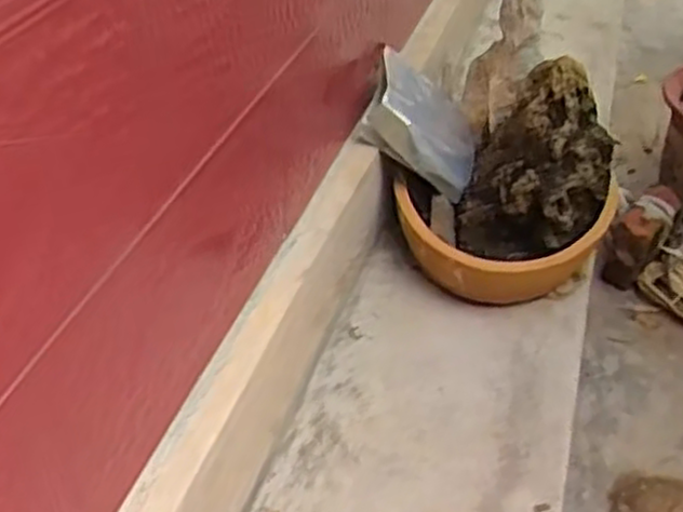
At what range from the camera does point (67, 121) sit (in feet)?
1.569

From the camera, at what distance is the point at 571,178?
1004mm

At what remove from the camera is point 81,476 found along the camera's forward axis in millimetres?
564

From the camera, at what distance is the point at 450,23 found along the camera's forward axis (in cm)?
144.5

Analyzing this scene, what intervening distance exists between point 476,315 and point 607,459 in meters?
0.240

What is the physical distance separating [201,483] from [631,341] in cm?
72.2

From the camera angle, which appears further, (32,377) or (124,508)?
(124,508)

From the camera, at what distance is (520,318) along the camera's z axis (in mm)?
1013

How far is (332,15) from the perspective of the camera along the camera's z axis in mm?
909

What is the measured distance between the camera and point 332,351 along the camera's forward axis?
0.978 m

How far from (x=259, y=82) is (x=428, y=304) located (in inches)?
16.09

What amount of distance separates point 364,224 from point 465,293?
0.518 ft

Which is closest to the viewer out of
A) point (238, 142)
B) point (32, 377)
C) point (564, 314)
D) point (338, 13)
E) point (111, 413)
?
point (32, 377)

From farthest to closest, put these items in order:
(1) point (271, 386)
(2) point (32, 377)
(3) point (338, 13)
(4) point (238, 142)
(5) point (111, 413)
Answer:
(3) point (338, 13)
(1) point (271, 386)
(4) point (238, 142)
(5) point (111, 413)
(2) point (32, 377)

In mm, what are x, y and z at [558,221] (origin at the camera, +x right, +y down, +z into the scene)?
(267, -42, 1017)

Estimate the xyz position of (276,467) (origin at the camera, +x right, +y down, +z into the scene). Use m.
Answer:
(-0.067, 0.216, 0.857)

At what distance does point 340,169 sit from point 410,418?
31.3cm

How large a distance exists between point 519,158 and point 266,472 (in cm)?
48.5

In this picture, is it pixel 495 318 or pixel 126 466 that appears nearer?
pixel 126 466

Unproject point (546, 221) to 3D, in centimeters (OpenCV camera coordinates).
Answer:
(25.3, -4.2, 102.4)

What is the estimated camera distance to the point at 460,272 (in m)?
1.007

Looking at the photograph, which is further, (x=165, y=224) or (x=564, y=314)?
(x=564, y=314)

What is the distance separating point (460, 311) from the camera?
1034mm
